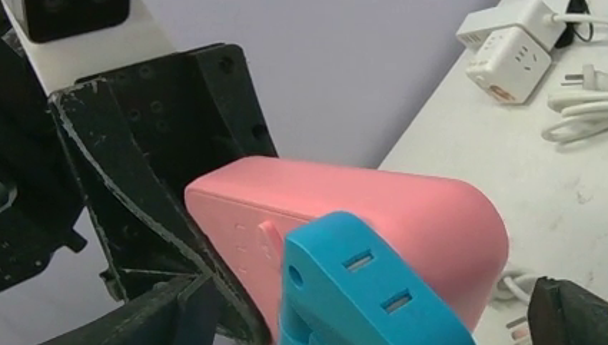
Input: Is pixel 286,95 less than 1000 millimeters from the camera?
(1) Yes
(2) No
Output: (1)
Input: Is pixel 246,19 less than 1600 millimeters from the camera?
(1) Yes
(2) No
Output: (1)
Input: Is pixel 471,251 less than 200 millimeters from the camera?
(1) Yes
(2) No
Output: (1)
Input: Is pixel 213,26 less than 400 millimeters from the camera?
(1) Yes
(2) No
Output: (2)
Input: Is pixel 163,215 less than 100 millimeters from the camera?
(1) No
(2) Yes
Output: (1)
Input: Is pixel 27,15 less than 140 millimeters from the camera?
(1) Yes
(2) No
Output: (2)
